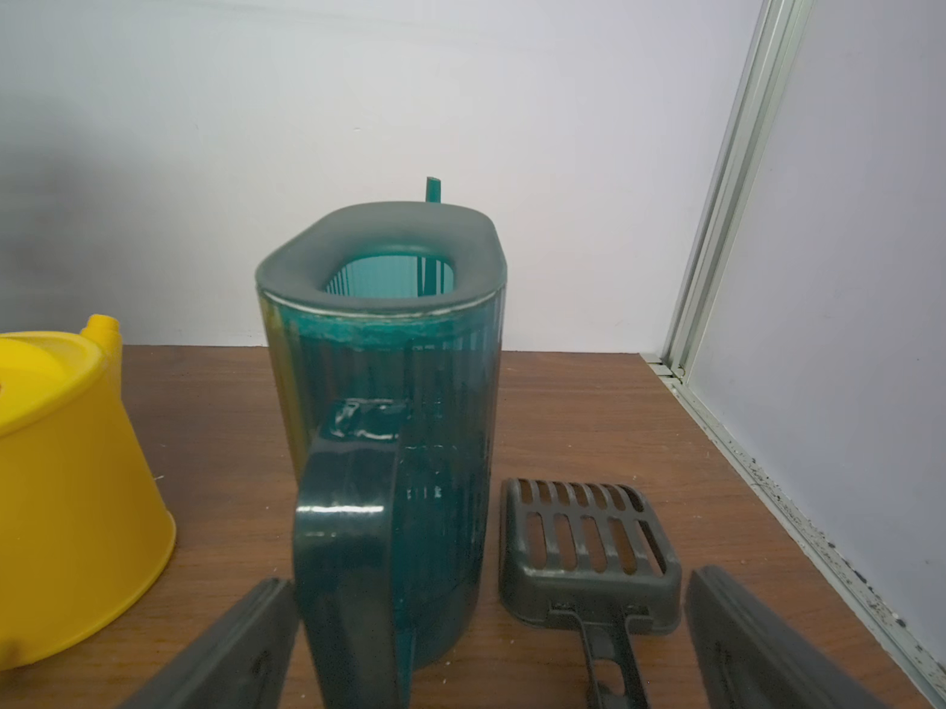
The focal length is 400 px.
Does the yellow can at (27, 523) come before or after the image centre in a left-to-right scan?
before
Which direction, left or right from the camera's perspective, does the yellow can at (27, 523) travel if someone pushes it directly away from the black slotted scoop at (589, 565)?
left
